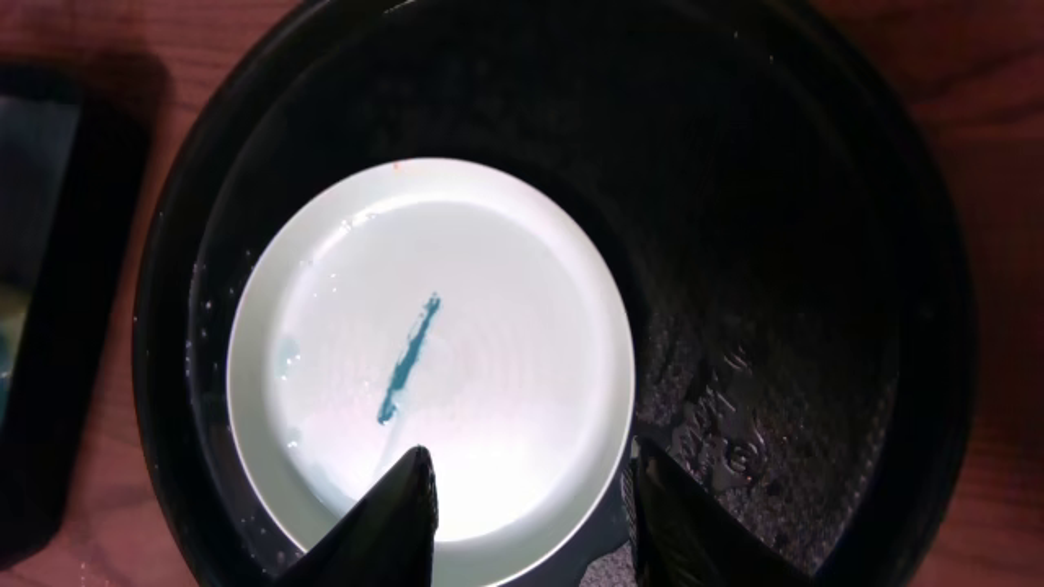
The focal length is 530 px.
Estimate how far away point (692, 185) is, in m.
0.22
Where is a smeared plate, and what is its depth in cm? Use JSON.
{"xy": [433, 333], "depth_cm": 23.9}
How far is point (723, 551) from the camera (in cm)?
5.8
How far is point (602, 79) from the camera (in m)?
0.23
